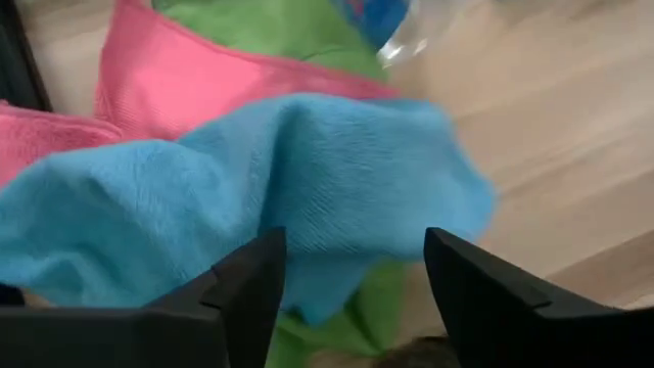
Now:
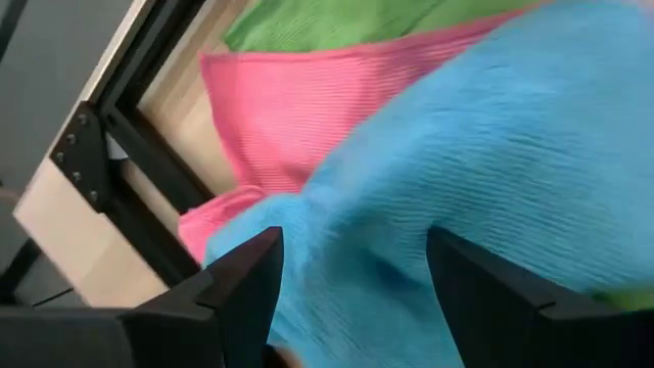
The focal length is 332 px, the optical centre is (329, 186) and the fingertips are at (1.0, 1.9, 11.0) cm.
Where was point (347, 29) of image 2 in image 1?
[261, 44]
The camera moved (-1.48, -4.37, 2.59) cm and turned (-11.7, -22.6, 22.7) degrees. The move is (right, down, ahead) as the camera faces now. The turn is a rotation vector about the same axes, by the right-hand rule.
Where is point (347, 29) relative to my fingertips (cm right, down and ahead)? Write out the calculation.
Match in image 1: (261, 44)
Lens distortion: small
Without the rotation = (261, 44) rotated by (11.7, 22.6, -22.7) degrees = (323, -21)
Shift in y = -21 - 29 = -50 px
Pixels from centre = -21 - 186 = -207 px
Depth = (focal length × move down - pixels from centre × move ahead) / shift = (332 × (-4.37) - (-207) × 2.59) / (-50) = (-1450.84 - (-536.13)) / (-50) = -914.71 / (-50) = 18.3 cm
Right of the camera = (x - centre x) × depth / focal length = (347 - 329) × 18.3 / 332 = 1.0 cm
Down from the camera = (y - centre y) × depth / focal length = (29 - 186) × 18.3 / 332 = -8.7 cm
From the fingertips = (right, down, depth) - fingertips = (1.0, -8.7, 18.3) - (1.0, 1.9, 11.0) = (0.0, -10.6, 7.3) cm
If I closed now, would that point be between the fingertips? no
